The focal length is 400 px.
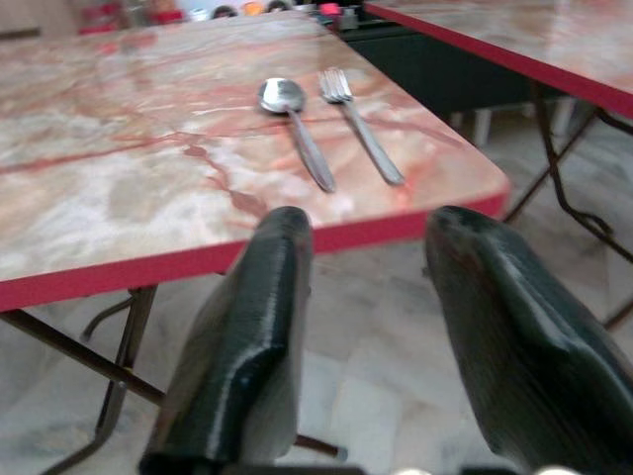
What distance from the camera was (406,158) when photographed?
26.1cm

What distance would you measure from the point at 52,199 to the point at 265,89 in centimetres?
18.3

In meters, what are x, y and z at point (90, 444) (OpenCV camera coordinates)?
(-0.407, 0.380, 0.725)

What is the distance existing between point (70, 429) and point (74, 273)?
89.4 centimetres

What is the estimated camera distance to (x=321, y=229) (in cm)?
21.8

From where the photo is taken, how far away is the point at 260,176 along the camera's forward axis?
25.4 cm

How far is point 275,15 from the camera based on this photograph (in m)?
0.814

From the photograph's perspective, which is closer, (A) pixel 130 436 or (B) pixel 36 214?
(B) pixel 36 214

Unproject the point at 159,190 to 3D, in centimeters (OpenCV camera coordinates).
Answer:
(-9.7, -2.7, 24.9)

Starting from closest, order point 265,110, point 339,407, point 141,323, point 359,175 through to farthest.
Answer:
1. point 359,175
2. point 265,110
3. point 141,323
4. point 339,407

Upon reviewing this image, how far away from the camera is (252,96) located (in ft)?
1.214

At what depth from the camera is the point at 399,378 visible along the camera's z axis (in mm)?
917

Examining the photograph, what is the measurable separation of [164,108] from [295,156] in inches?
6.52

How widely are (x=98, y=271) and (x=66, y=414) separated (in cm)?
93.3

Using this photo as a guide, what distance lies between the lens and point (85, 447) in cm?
73.2

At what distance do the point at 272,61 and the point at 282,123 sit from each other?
19.9cm

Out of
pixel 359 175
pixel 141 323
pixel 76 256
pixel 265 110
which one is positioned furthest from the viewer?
pixel 141 323

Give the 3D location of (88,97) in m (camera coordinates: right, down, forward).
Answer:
(-0.240, -0.143, 0.422)

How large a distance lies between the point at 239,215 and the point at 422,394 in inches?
31.37

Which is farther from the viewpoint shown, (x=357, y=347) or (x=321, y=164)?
(x=357, y=347)

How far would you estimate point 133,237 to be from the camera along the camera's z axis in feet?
0.709

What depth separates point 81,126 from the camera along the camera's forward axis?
1.139 ft

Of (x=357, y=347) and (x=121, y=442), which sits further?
(x=357, y=347)
